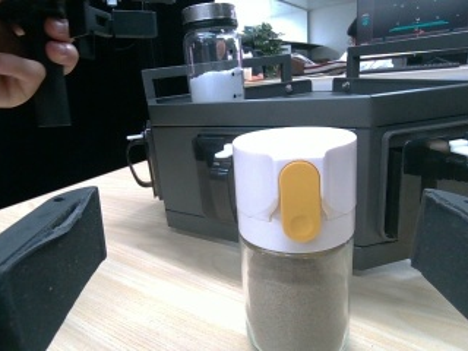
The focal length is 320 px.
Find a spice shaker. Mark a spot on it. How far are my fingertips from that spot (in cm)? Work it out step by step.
Where the fingertips would meet: pixel (251, 194), depth ≈ 11.2 cm
Spice shaker: pixel (296, 234), depth ≈ 12.5 cm
Ahead = object depth - fingertip depth = 12.5 - 11.2 = 1.3 cm
Right of the fingertips ≈ 1.9 cm
Down from the fingertips ≈ 1.7 cm
Total distance = √(ahead² + right² + down²) = √(1.3² + 1.9² + 1.7²) = 2.9 cm
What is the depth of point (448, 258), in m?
0.08
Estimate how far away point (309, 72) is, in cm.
200.9
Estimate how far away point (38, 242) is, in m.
0.06
